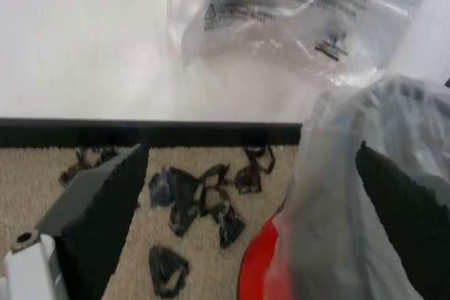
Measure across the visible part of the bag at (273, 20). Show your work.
Real span ≈ 31.4 cm
Edge pixels: (168, 20), (409, 20)
Span in pixels = 409 − 168 = 241 px
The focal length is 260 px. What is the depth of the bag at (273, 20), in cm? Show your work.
Distance = focal length × real span / span in pixels = 260 × 31.4 / 241 = 33.9 cm
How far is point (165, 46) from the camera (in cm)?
40.3
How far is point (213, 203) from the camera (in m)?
0.491
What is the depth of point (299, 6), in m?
0.361
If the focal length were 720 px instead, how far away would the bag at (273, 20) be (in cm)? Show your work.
Distance = focal length × real span / span in pixels = 720 × 31.4 / 241 = 93.8 cm
